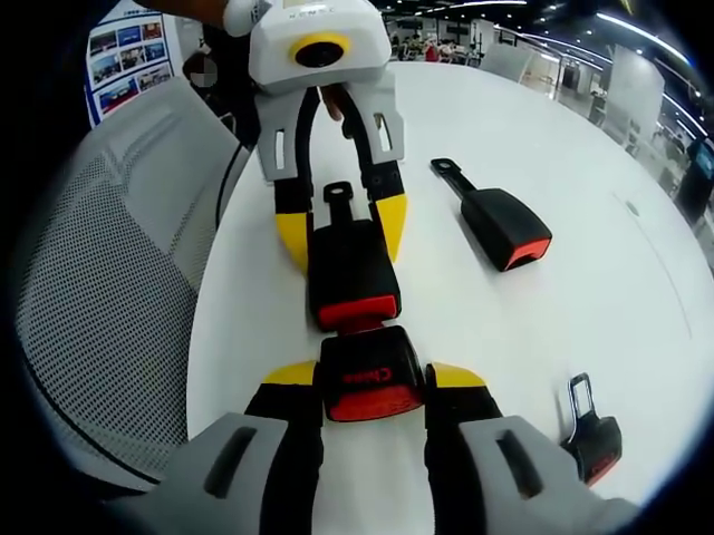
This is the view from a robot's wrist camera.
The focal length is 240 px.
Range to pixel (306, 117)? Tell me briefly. Pixel (306, 117) sits 13.0 cm from the camera.
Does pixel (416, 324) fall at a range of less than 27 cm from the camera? Yep.
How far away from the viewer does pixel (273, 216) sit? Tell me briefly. The depth of pixel (273, 216) is 22.0 cm.
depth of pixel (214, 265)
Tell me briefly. The camera is separated from pixel (214, 265) by 18.9 cm.
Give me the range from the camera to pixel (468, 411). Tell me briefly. From the lens, pixel (468, 411) is about 6.4 cm away.
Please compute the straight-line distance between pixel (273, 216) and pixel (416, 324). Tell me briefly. A straight line from pixel (273, 216) to pixel (416, 324) would be 16.8 cm long.
